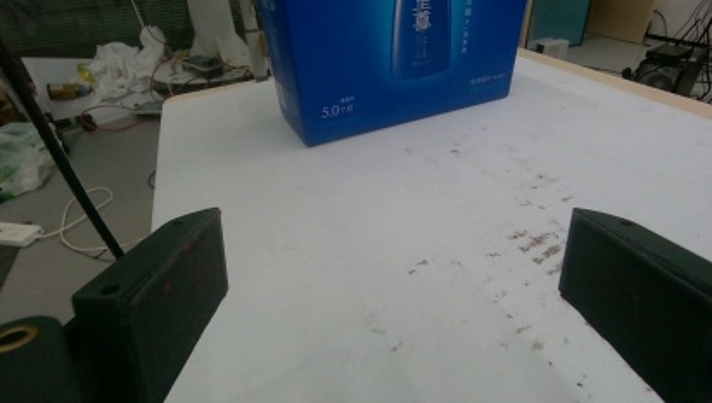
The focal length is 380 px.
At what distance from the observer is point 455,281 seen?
0.23 m

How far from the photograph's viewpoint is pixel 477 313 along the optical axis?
212 mm

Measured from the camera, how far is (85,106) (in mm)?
2267

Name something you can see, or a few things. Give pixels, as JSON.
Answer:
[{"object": "box", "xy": [387, 56]}]

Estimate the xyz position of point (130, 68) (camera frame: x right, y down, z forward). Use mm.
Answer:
(-1434, -847, 2381)

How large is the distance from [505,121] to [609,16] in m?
3.29

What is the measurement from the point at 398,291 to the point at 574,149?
0.728 feet

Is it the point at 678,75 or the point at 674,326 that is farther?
the point at 678,75

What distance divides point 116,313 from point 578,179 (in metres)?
0.33

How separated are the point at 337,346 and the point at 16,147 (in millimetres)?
2271

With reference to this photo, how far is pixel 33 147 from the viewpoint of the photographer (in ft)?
5.88

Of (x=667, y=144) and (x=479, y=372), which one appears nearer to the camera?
(x=479, y=372)

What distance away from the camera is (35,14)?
2.30 metres

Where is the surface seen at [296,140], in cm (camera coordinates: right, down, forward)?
(-6.5, -6.6, 41.0)

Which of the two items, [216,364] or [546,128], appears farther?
[546,128]

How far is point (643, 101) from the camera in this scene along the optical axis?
1.261 feet

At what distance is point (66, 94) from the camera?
2271mm

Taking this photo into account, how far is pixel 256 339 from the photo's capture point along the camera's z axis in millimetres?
211
